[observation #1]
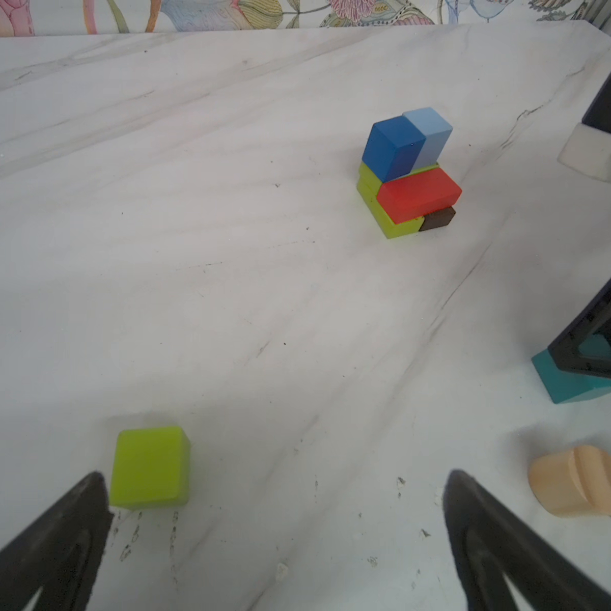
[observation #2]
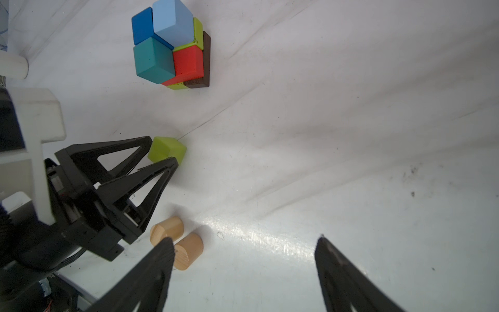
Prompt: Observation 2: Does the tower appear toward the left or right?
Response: Left.

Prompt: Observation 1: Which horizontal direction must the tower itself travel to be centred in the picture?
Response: Left.

